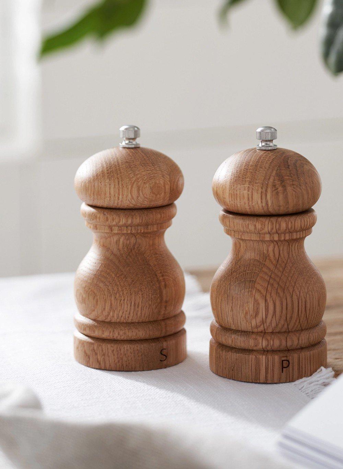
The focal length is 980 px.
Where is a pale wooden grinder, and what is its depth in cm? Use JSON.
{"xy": [268, 267], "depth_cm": 49.7}
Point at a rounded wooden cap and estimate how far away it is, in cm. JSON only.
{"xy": [266, 182], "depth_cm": 48.5}
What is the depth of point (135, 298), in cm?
51.8
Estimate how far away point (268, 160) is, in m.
0.493
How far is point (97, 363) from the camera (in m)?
0.527
